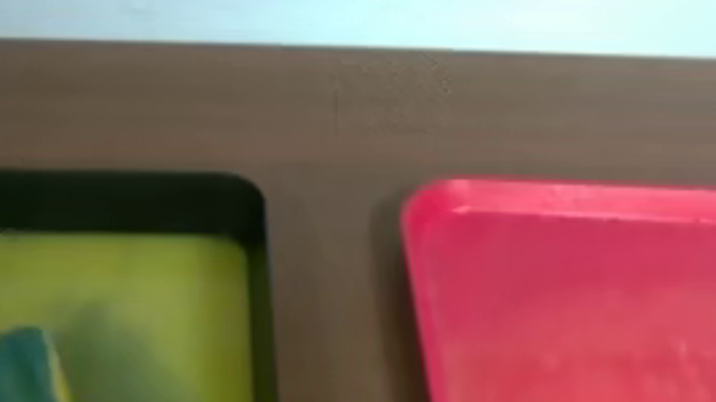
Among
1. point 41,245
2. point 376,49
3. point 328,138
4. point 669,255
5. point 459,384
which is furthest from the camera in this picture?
point 376,49

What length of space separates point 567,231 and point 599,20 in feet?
0.772

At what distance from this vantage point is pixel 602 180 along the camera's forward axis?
0.570 metres

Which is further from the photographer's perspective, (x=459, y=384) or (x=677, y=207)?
(x=677, y=207)

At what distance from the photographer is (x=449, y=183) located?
1.707ft

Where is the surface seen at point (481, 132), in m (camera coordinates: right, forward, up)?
(0.080, 0.595, 0.044)

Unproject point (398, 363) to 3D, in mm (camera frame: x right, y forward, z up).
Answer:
(19, 424, -80)

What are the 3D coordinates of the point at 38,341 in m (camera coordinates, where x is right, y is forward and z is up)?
(-0.139, 0.365, -0.061)

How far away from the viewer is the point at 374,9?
0.656 meters

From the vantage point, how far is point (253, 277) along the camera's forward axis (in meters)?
0.447

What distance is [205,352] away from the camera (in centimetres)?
41.0

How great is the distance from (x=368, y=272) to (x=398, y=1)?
258mm

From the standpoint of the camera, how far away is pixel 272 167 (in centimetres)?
53.6

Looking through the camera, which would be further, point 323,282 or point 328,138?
point 328,138

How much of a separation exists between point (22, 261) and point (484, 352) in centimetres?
24.2

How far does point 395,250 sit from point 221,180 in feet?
0.345

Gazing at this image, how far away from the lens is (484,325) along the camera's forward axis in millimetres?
450

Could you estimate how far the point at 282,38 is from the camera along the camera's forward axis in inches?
25.90

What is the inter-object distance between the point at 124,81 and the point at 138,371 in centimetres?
26.2

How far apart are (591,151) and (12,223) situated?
37.0 cm

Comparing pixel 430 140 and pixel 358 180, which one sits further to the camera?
pixel 430 140

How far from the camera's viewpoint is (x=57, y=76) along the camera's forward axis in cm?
59.0

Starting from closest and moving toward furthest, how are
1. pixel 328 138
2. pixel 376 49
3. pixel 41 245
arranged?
pixel 41 245
pixel 328 138
pixel 376 49
